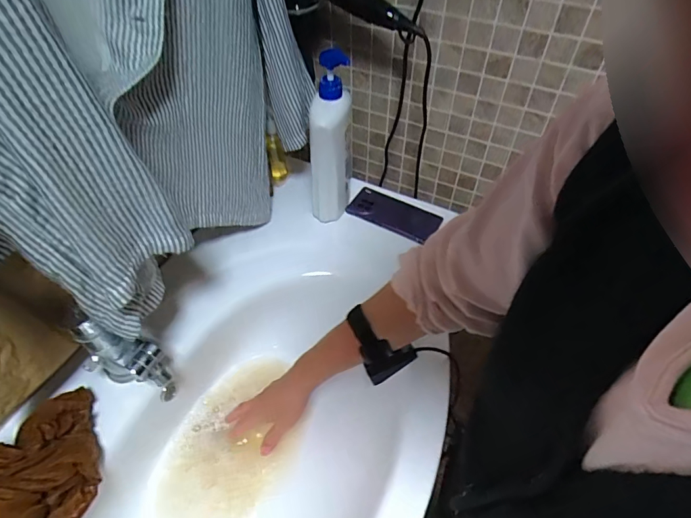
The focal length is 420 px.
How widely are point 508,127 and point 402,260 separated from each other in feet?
1.516

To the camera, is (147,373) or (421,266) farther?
(147,373)

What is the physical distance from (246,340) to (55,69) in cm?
51.2

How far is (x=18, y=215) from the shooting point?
342 mm

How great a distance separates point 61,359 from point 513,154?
0.804 meters

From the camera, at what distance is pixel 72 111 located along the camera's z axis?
324 mm

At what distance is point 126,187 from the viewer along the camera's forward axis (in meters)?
0.390

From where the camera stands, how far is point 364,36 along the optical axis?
78.0cm

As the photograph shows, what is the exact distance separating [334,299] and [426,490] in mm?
345

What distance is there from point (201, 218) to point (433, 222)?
407 millimetres

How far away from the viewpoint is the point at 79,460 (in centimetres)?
48.7

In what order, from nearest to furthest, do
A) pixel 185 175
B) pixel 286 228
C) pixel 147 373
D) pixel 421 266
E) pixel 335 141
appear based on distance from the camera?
pixel 421 266
pixel 147 373
pixel 185 175
pixel 335 141
pixel 286 228

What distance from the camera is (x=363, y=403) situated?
606mm

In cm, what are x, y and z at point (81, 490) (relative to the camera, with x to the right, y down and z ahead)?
(-30.7, 27.0, 49.3)

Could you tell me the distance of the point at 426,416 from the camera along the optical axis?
1.866 feet

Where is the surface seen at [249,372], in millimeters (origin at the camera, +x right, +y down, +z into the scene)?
(-166, 197, 736)

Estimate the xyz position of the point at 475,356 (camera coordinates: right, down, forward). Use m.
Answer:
(0.189, 0.141, 0.612)

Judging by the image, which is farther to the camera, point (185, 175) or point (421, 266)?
point (185, 175)

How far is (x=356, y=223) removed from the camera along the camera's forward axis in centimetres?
78.5

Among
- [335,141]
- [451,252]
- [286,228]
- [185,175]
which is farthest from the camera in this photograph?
[286,228]

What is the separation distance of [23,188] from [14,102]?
68 mm

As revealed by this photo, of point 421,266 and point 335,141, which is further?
point 335,141

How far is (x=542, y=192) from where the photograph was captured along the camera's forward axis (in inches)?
11.53
